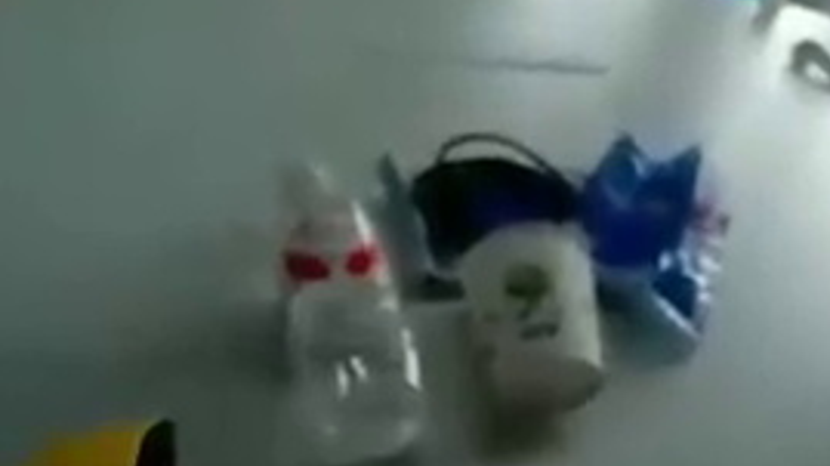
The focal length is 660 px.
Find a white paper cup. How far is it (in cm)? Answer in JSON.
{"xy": [532, 282], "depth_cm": 31.6}
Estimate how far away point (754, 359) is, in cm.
39.5
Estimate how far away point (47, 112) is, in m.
0.407
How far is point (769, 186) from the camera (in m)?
0.634
